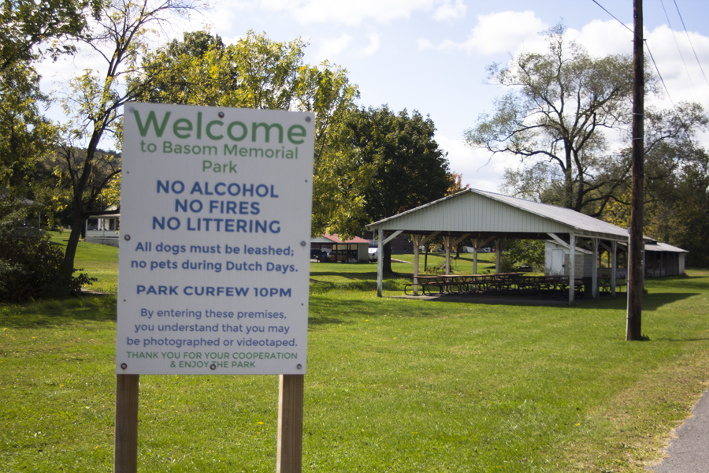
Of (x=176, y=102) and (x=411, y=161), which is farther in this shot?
(x=411, y=161)

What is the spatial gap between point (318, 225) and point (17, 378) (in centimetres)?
2474

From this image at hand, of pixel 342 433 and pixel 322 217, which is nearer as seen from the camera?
pixel 342 433

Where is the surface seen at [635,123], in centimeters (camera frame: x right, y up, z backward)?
(604, 243, -1262)

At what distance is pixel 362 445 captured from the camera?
208 inches

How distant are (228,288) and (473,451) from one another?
3.15 m

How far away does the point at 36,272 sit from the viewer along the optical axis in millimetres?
16906

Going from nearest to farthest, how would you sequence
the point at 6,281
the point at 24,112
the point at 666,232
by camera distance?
1. the point at 6,281
2. the point at 24,112
3. the point at 666,232

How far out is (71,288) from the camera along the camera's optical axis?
1855cm

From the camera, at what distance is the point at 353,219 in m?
36.2

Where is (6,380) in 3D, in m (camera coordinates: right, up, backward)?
(-4.27, -1.77, -7.21)

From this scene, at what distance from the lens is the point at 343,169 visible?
28906 millimetres

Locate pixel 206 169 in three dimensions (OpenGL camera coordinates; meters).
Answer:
(-0.79, 0.36, -3.14)

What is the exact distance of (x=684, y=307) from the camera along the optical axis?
66.3ft

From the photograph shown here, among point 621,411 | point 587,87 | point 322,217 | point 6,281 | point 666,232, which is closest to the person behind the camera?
point 621,411

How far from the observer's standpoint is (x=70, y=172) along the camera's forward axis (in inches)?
787

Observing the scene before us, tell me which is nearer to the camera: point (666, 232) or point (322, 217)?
point (322, 217)

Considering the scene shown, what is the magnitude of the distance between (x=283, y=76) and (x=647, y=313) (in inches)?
600

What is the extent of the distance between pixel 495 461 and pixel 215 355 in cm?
298

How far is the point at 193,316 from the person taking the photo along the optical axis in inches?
122

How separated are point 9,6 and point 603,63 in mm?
33878

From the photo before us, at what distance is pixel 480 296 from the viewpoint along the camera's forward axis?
80.0ft

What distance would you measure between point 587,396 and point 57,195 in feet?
63.2
